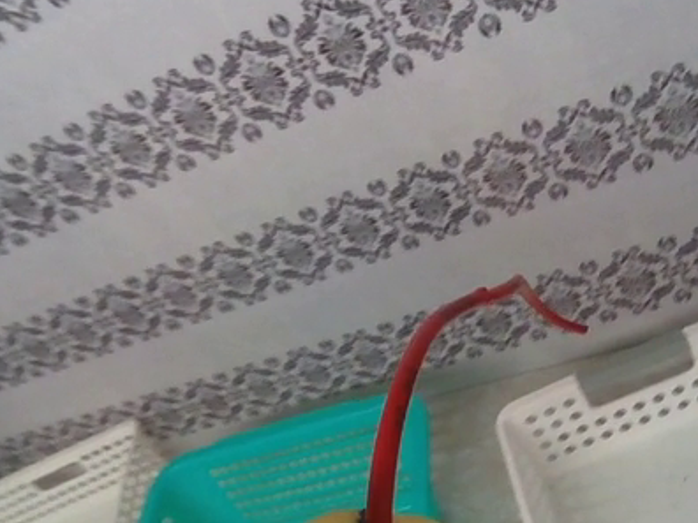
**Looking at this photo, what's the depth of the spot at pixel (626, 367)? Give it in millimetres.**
About 476 millimetres

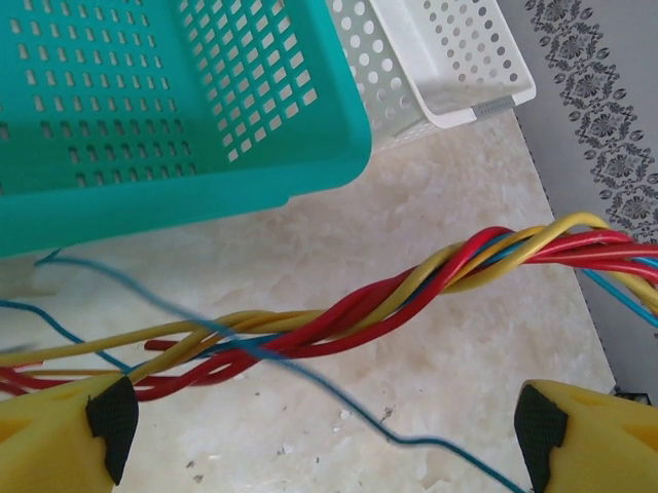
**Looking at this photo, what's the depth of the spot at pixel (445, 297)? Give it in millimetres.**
About 366 millimetres

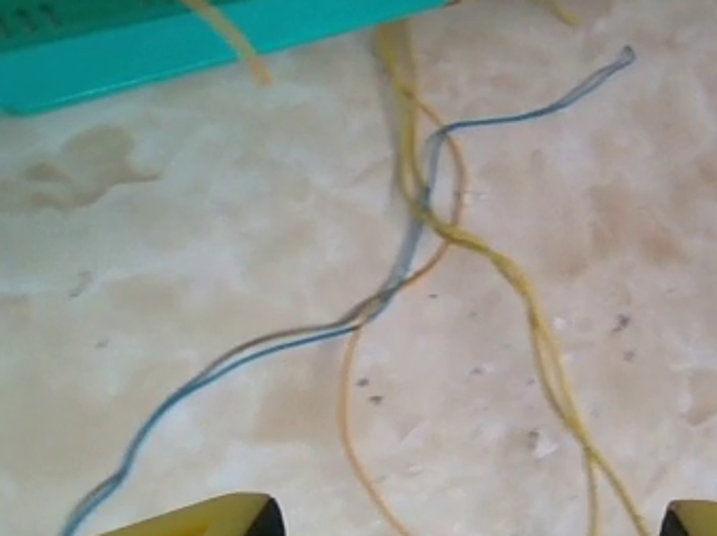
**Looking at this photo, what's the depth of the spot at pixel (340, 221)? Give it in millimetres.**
About 351 millimetres

